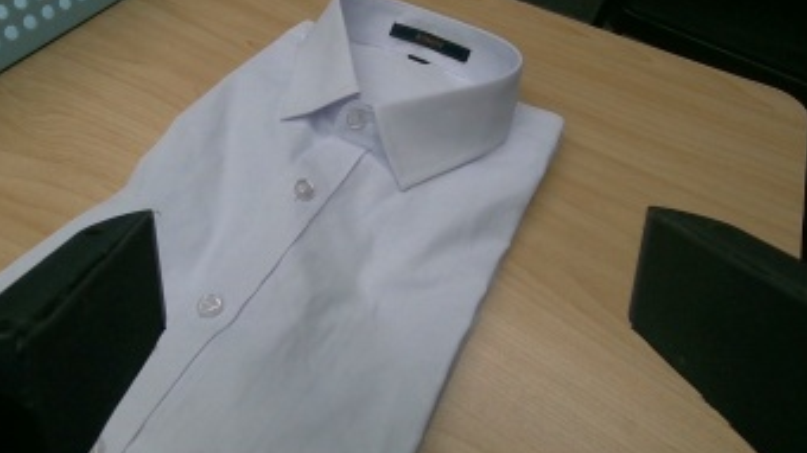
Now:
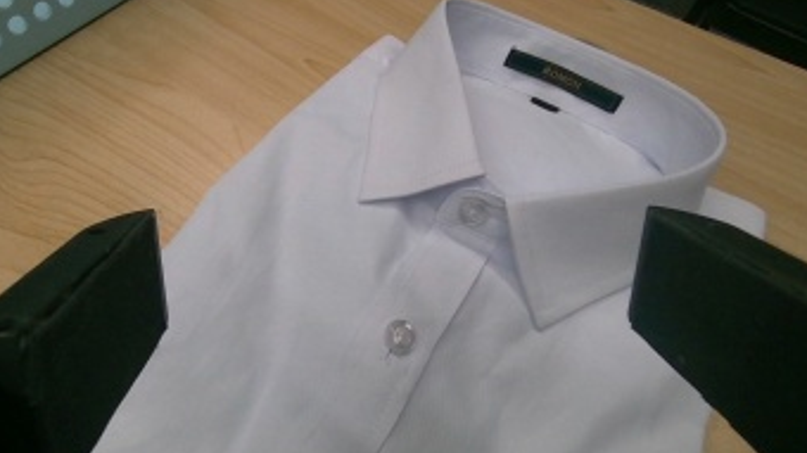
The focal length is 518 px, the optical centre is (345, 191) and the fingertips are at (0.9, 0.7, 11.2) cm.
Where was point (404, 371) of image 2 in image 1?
[306, 207]
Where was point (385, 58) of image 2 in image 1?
[303, 34]
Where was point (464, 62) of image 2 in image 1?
[360, 34]
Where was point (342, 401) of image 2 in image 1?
[266, 226]
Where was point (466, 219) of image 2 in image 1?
[351, 124]
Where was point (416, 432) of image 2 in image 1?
[314, 241]
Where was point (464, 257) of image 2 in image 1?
[350, 149]
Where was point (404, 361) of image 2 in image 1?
[307, 203]
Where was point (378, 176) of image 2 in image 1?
[293, 103]
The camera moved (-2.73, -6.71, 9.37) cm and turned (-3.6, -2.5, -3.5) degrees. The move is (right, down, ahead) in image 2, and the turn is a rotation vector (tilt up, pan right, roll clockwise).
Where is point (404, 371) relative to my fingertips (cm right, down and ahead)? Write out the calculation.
Same point in image 1: (306, 207)
Lens distortion: small
Without the rotation = (306, 207) rotated by (3.6, 2.5, 3.5) degrees = (329, 173)
Disparity in y = 173 − 371 = -198 px
Pixels from centre = 173 − 191 = -18 px
Depth = (focal length × move down − pixels from centre × move ahead) / disparity = (518 × (-6.71) − (-18) × 9.37) / (-198) = (-3475.78 − (-168.66)) / (-198) = -3307.12 / (-198) = 16.7 cm
Right of the camera = (x − centre x) × depth / focal length = (404 − 345) × 16.7 / 518 = 1.9 cm
Down from the camera = (y − centre y) × depth / focal length = (371 − 191) × 16.7 / 518 = 5.8 cm
Offset = (right, down, depth) − fingertips = (1.9, 5.8, 16.7) − (0.9, 0.7, 11.2) = (1.0, 5.1, 5.5) cm
Between the fingers? no
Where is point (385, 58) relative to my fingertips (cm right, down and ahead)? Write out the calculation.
Same point in image 1: (303, 34)
Lens distortion: small
Without the rotation = (303, 34) rotated by (3.6, 2.5, 3.5) degrees = (336, -4)
Disparity in y = -4 − 58 = -62 px
Pixels from centre = -4 − 191 = -195 px
Depth = (focal length × move down − pixels from centre × move ahead) / disparity = (518 × (-6.71) − (-195) × 9.37) / (-62) = (-3475.78 − (-1827.15)) / (-62) = -1648.63 / (-62) = 26.6 cm
Right of the camera = (x − centre x) × depth / focal length = (385 − 345) × 26.6 / 518 = 2.1 cm
Down from the camera = (y − centre y) × depth / focal length = (58 − 191) × 26.6 / 518 = -6.8 cm
Offset = (right, down, depth) − fingertips = (2.1, -6.8, 26.6) − (0.9, 0.7, 11.2) = (1.2, -7.5, 15.4) cm
Between the fingers? no
